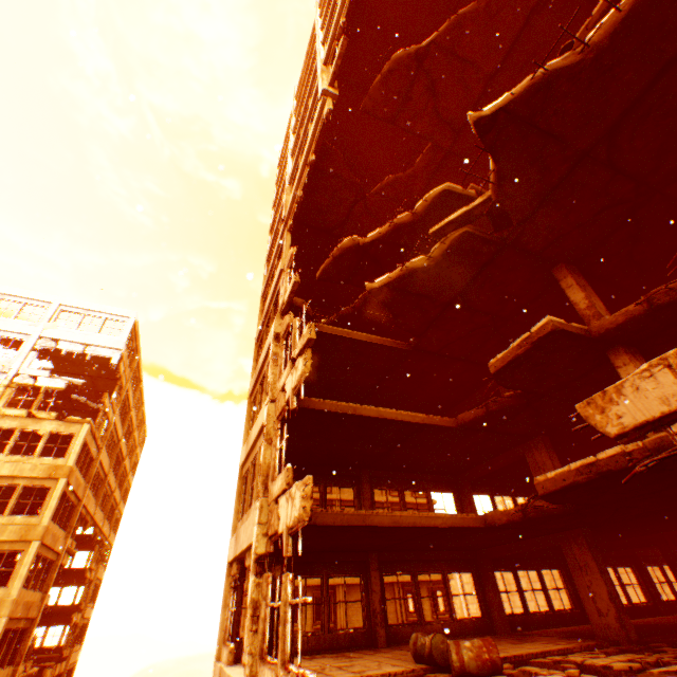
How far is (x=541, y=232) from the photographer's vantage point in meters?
9.04

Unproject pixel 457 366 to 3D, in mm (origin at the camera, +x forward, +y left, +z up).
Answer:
(14094, -4955, -1167)

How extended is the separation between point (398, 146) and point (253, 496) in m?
15.7

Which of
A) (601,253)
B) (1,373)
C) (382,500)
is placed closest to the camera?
(601,253)

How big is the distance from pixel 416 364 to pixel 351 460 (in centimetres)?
468

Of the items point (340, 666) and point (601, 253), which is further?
point (601, 253)

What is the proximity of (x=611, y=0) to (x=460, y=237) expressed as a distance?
6052mm

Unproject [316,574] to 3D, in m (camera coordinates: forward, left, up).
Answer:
(11.65, 0.75, -8.14)

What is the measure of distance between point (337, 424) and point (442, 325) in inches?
197

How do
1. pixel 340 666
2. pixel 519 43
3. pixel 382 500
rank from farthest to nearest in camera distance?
pixel 382 500
pixel 519 43
pixel 340 666

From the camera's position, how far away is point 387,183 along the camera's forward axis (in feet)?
45.8

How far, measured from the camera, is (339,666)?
7.78 meters

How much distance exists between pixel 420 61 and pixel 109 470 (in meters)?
34.0

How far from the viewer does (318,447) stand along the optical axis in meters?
12.3

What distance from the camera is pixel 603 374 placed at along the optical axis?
364 inches

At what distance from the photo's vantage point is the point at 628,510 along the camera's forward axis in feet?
30.1

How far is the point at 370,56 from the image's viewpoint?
42.9ft

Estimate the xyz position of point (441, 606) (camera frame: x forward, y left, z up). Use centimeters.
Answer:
(6156, -1876, -4877)

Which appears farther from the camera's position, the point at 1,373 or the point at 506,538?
the point at 1,373

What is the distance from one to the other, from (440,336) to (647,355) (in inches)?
222

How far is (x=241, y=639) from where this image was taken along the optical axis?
9.96 m

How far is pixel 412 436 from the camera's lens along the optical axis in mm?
11938

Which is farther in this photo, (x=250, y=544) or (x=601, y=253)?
(x=601, y=253)
